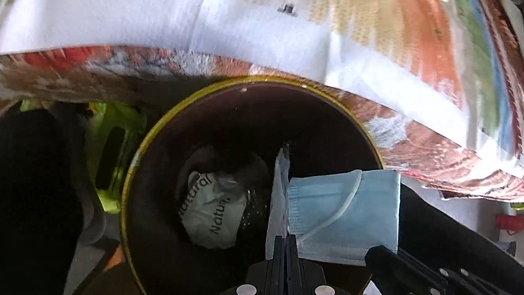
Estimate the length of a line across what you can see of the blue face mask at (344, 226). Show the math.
Real size: about 6.1 cm
Opposite edges: (343, 173), (345, 264)
Size in pixels = sqrt((345 - 343)^2 + (264 - 173)^2) = 91 px
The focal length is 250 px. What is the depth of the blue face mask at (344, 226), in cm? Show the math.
Distance from the camera = focal length * real size / size in pixels = 250 * 6.1 / 91 = 16.8 cm
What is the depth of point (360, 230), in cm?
14.8
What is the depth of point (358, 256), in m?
0.147
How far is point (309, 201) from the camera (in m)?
0.169
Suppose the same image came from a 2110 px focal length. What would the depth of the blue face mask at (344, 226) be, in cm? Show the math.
Distance from the camera = focal length * real size / size in pixels = 2110 * 6.1 / 91 = 141.4 cm
